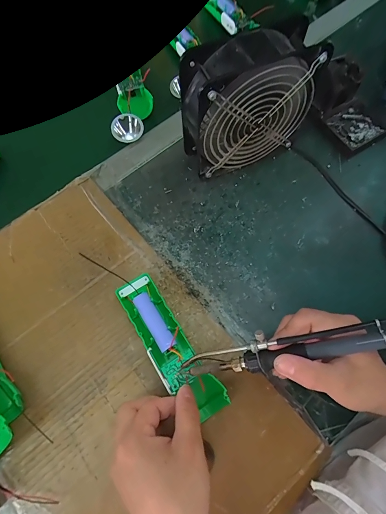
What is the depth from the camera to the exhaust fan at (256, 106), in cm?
33.0
